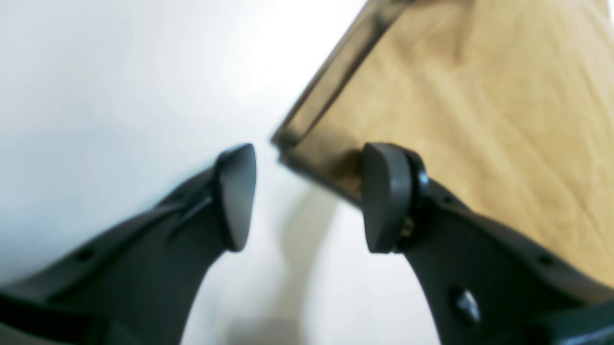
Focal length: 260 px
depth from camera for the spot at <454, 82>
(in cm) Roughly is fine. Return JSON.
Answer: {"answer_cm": 16}
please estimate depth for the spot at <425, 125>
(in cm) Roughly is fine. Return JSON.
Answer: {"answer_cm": 15}
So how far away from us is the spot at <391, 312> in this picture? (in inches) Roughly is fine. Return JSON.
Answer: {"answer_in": 7}
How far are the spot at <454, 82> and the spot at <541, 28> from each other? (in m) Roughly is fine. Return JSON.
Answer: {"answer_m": 0.09}
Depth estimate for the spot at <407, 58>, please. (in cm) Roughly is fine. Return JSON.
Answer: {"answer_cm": 15}
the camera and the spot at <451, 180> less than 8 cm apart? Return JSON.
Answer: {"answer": false}
